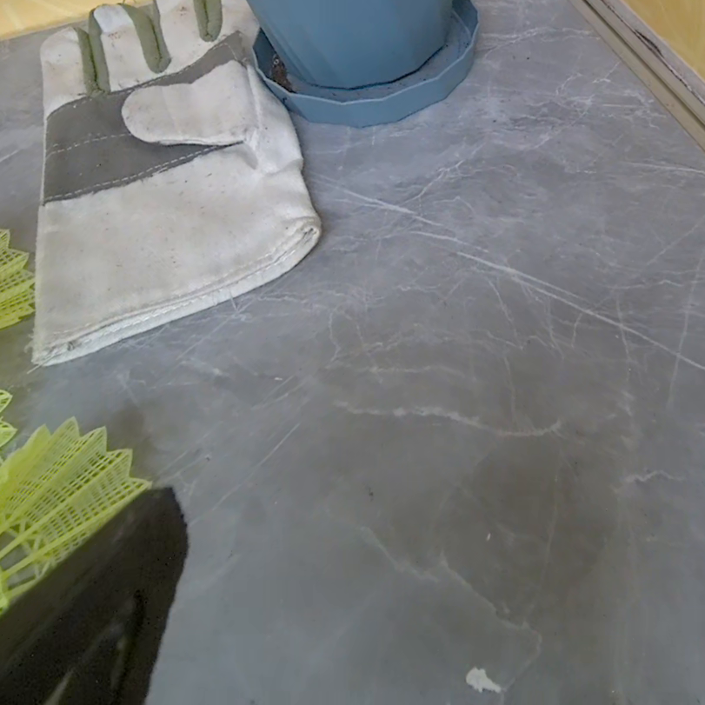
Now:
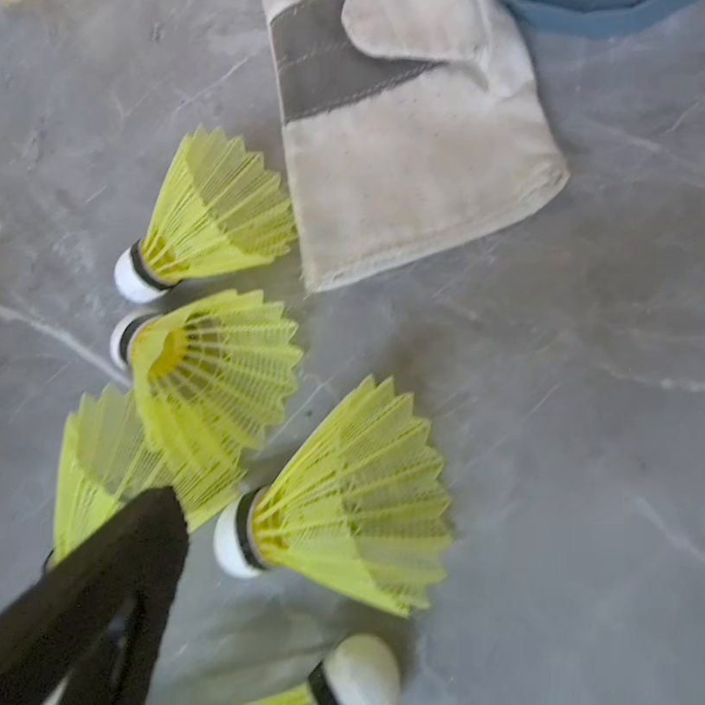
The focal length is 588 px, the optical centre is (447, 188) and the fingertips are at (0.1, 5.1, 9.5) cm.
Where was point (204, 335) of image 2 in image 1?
out of view
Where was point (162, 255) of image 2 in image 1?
out of view
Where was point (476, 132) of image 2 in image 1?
[241, 203]
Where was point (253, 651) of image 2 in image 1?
out of view
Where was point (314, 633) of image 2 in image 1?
out of view
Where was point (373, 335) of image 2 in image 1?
[105, 405]
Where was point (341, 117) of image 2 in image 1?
[107, 198]
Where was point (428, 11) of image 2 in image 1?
[206, 103]
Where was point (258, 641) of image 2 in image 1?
out of view
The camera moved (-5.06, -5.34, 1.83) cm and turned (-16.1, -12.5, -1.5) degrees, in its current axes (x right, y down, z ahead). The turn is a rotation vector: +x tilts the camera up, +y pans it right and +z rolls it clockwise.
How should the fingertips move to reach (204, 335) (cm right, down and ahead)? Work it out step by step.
Match in image 1: out of view, so can't triangulate
Depth by eye ≈ 26.2 cm
Right of the camera ≈ -10.9 cm
Down from the camera ≈ 6.2 cm
From the fingertips = (right, down, depth) - fingertips = (-10.9, 6.2, 26.2) - (0.1, 5.1, 9.5) = (-11.0, 1.1, 16.7) cm
Between the fingers? no
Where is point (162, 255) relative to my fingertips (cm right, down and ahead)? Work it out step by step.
Match in image 1: out of view, so can't triangulate
Depth by eye ≈ 25.9 cm
Right of the camera ≈ -12.7 cm
Down from the camera ≈ 2.8 cm
From the fingertips = (right, down, depth) - fingertips = (-12.7, 2.8, 25.9) - (0.1, 5.1, 9.5) = (-12.8, -2.3, 16.4) cm
Between the fingers? no
